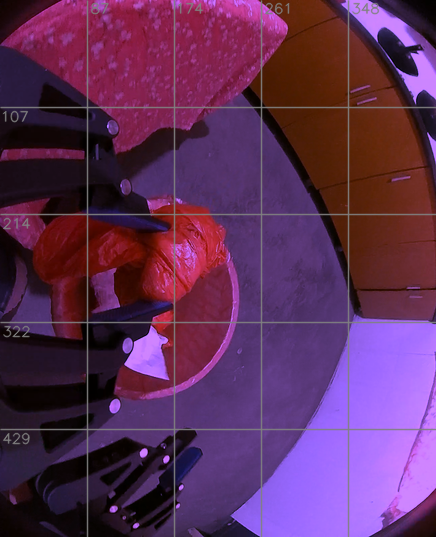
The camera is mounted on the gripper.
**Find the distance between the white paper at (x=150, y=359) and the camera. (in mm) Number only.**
298

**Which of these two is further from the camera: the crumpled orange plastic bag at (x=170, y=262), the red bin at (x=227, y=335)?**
red bin

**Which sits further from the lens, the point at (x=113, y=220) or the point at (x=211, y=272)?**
point at (x=211, y=272)

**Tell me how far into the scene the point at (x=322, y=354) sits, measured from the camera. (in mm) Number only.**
1091

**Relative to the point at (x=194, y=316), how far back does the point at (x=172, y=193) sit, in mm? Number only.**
193

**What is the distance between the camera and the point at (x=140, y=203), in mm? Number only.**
84

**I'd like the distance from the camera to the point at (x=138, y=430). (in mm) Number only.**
456

